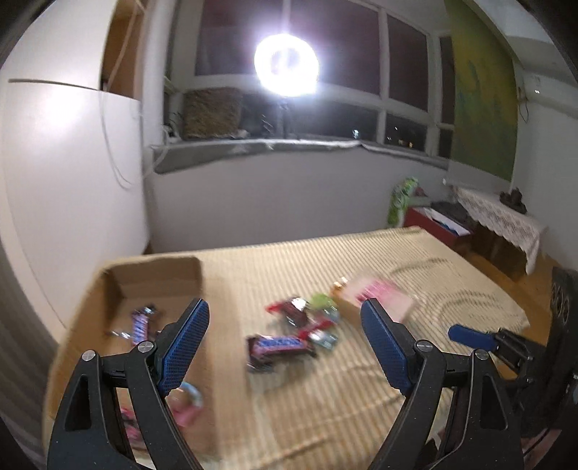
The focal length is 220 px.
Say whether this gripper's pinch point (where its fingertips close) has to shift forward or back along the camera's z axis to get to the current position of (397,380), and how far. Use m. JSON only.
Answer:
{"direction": "back", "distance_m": 0.068}

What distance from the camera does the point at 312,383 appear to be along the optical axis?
19.7 cm

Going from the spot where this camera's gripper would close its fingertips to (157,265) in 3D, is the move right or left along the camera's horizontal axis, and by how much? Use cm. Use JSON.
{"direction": "left", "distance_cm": 17.8}

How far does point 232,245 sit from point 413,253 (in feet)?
2.187

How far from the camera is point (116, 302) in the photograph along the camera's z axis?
256 millimetres

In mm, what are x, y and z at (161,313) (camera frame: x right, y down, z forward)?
(-170, 100, 262)

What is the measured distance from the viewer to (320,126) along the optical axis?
146.0 centimetres

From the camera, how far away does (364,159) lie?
85.7 cm

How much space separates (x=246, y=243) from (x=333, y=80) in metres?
1.369

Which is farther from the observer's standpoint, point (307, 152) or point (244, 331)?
point (307, 152)

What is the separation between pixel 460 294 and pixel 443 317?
90 mm

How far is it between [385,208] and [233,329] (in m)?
0.976

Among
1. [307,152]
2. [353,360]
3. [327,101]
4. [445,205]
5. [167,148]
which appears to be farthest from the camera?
[327,101]

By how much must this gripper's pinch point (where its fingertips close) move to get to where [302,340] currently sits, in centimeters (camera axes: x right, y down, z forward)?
(2.0, 7.4, 9.6)

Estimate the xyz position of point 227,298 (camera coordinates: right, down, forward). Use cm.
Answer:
(-8.3, 8.4, 30.9)

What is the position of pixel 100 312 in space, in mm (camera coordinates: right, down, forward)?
(-248, 96, 211)

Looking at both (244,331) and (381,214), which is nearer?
(244,331)

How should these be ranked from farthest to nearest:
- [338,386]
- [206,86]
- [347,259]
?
[206,86]
[347,259]
[338,386]

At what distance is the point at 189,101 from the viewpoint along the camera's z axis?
1.091 meters

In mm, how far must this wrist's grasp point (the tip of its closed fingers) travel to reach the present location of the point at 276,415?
135

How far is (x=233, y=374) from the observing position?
20.1cm

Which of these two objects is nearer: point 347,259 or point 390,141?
point 347,259

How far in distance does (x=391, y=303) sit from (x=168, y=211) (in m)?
0.769

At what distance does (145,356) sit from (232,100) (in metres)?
1.460

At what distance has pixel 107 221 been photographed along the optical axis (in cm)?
40.6

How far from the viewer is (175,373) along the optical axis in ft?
0.217

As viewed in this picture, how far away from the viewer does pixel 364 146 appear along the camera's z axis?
2.726 feet
